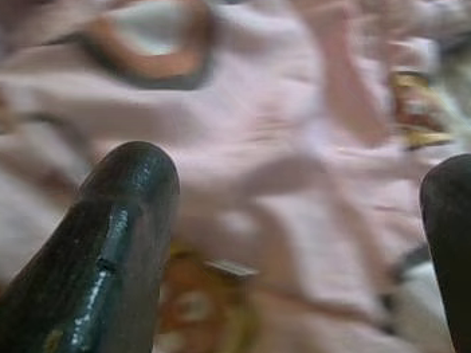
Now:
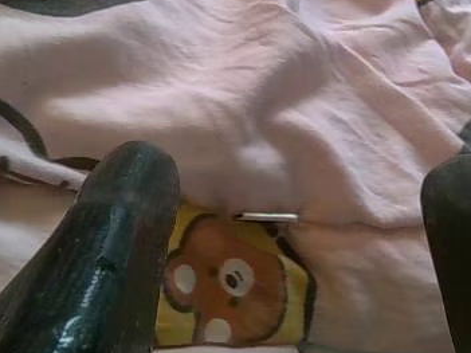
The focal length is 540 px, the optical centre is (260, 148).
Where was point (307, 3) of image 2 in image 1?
[316, 125]
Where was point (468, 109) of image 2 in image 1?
[416, 239]
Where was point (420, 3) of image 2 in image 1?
[407, 149]
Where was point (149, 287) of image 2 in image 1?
on the gripper
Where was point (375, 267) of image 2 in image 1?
[301, 334]
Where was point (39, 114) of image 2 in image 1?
[95, 146]
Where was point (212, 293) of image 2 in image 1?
[172, 312]
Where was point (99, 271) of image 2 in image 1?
on the gripper
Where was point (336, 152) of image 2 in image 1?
[296, 237]
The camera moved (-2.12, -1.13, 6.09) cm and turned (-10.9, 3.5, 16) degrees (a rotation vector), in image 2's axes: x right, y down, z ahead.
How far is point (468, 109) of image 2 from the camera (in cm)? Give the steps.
Same point in image 1: (416, 239)
Lens distortion: small
With the camera's turn undone = (416, 239) rotated by (10.9, -3.5, -16) degrees = (385, 95)
Parallax in x = 385 - 468 = -83 px
Pixels from centre = 385 - 260 = 125 px
Depth = (focal length · move right - pixels from centre · move ahead) / parallax = (540 · (-2.12) - 125 · 6.09) / (-83) = (-1144.8 - 761.25) / (-83) = -1906.05 / (-83) = 23.0 cm
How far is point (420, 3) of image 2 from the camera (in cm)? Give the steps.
Same point in image 1: (407, 149)
Lens distortion: small
With the camera's turn undone = (407, 149) rotated by (10.9, -3.5, -16) degrees = (356, 10)
Parallax in x = 356 - 420 = -64 px
Pixels from centre = 356 - 260 = 96 px
Depth = (focal length · move right - pixels from centre · move ahead) / parallax = (540 · (-2.12) - 96 · 6.09) / (-64) = (-1144.8 - 584.64) / (-64) = -1729.44 / (-64) = 27.0 cm
